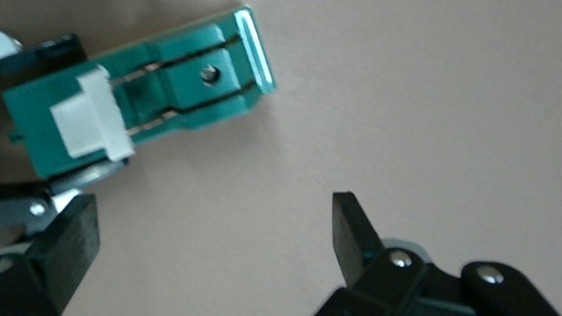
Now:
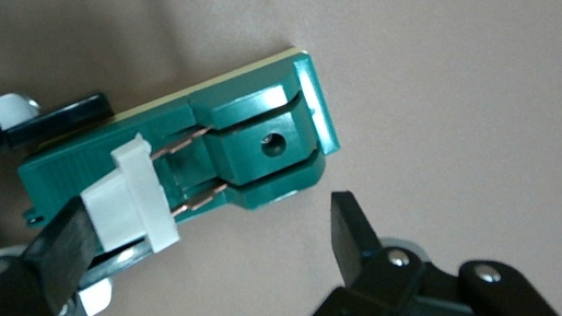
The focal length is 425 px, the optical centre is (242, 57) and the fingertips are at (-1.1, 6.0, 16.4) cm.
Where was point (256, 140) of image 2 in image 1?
[197, 72]
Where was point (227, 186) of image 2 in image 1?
[175, 112]
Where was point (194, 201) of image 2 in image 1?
[146, 123]
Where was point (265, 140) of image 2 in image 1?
[204, 72]
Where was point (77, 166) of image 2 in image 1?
[51, 93]
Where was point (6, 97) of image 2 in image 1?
out of view
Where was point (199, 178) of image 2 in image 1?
[153, 106]
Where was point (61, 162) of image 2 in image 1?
[39, 91]
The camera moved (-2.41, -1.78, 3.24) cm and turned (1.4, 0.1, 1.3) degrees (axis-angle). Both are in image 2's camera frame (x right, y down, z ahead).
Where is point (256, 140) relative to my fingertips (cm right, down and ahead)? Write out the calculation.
In image 1: (197, 72)
Lens distortion: small
Without the rotation = (197, 72) rotated by (-1.4, -0.1, -1.3) degrees = (197, 83)
Parallax in x = 197 - 256 = -59 px
Pixels from centre = 197 - 242 = -45 px
Depth = (focal length * move right - pixels from centre * move ahead) / parallax = (425 * (-2.41) - (-45) * 3.24) / (-59) = (-1024.25 - (-145.8)) / (-59) = -878.45 / (-59) = 14.9 cm
Right of the camera = (x - centre x) * depth / focal length = (256 - 242) * 14.9 / 425 = 0.5 cm
Down from the camera = (y - centre y) * depth / focal length = (140 - 57) * 14.9 / 425 = 2.9 cm
Offset = (right, down, depth) - fingertips = (0.5, 2.9, 14.9) - (-1.1, 6.0, 16.4) = (1.6, -3.1, -1.5) cm
Would the fingertips close on that exact spot? no
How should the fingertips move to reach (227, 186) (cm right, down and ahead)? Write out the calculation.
In image 1: (175, 112)
Lens distortion: small
Without the rotation = (175, 112) rotated by (-1.4, -0.1, -1.3) degrees = (175, 124)
Parallax in y = 124 - 186 = -62 px
Pixels from centre = 124 - 57 = 67 px
Depth = (focal length * move down - pixels from centre * move ahead) / parallax = (425 * (-1.78) - 67 * 3.24) / (-62) = (-756.5 - 217.08) / (-62) = -973.58 / (-62) = 15.7 cm
Right of the camera = (x - centre x) * depth / focal length = (227 - 242) * 15.7 / 425 = -0.6 cm
Down from the camera = (y - centre y) * depth / focal length = (186 - 57) * 15.7 / 425 = 4.8 cm
Offset = (right, down, depth) - fingertips = (-0.6, 4.8, 15.7) - (-1.1, 6.0, 16.4) = (0.5, -1.2, -0.7) cm
Would the fingertips close on that exact spot? maybe
